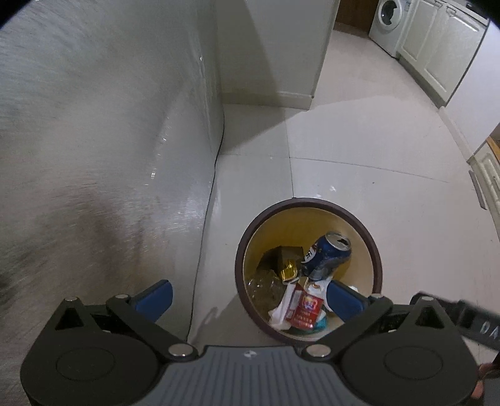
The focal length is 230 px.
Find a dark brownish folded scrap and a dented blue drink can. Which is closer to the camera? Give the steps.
Dark brownish folded scrap: at (281, 256), depth: about 49.1 cm
Dented blue drink can: at (328, 254), depth: about 40.4 cm
Compare the depths: 40.4 < 49.1
Answer: dented blue drink can
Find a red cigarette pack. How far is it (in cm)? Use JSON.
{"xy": [305, 312], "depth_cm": 38.9}
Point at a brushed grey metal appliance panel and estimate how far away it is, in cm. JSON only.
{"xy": [109, 125], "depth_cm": 16.0}
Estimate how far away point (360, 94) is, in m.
1.011
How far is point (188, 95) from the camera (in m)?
0.362
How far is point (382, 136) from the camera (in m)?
0.870
